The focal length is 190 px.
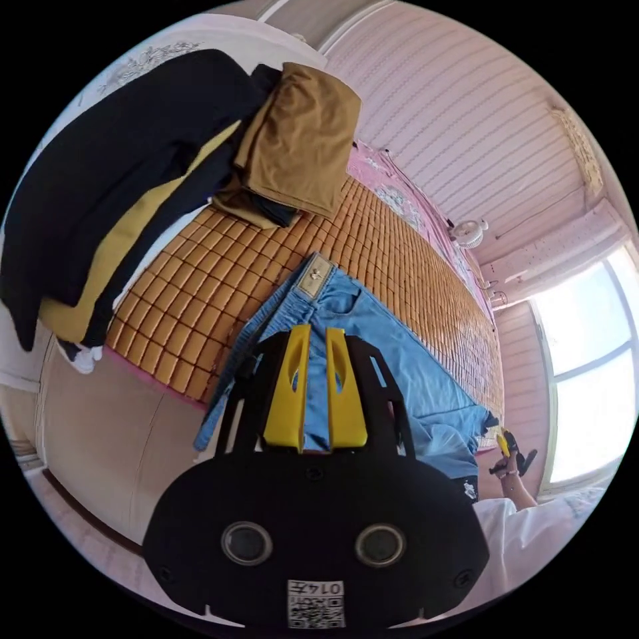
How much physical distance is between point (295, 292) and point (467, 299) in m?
0.890

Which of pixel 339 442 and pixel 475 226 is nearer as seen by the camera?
pixel 339 442

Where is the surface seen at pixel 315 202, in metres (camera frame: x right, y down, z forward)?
(-0.010, -0.213, 0.286)

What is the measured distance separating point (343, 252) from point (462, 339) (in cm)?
53.6

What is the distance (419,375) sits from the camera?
1.171 feet

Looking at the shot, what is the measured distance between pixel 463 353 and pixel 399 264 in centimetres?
38.2

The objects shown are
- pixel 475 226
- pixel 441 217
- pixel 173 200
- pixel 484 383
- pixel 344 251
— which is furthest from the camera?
pixel 441 217

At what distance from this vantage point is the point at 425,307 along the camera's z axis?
0.476 metres

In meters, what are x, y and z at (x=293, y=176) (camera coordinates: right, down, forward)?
(-0.042, -0.217, 0.222)

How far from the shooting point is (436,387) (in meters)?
0.383

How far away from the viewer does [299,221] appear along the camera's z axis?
33.1cm

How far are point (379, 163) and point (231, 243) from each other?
1155 mm

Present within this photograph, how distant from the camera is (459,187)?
1.053m

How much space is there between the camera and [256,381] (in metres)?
0.079

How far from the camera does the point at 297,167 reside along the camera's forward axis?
0.714ft

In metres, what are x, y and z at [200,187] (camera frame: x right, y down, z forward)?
(-0.133, -0.151, 0.146)

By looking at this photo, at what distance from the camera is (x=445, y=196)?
1174 mm

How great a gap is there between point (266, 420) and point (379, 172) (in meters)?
1.122

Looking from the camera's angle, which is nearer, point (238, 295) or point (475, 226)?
point (238, 295)

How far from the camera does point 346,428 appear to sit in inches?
2.50

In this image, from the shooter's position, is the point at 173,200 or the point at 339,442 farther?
the point at 173,200

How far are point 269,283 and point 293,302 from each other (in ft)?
0.156

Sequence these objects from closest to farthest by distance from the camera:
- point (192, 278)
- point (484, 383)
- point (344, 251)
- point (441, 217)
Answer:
point (192, 278)
point (344, 251)
point (484, 383)
point (441, 217)
